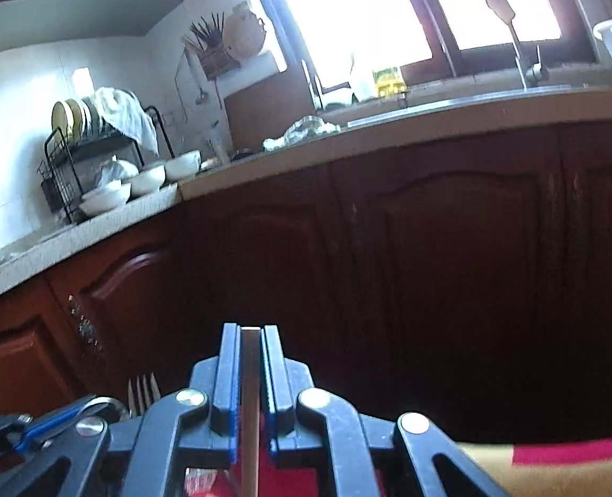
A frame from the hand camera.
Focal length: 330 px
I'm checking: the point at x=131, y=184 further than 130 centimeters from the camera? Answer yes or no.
No.
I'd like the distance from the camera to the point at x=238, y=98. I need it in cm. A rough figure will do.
~118 centimeters.
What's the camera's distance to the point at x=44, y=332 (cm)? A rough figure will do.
~45 centimeters.
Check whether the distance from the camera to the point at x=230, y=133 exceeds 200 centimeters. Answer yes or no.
No.
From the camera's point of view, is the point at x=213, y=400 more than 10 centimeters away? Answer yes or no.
No.
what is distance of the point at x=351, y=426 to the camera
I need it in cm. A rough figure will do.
~7 centimeters.
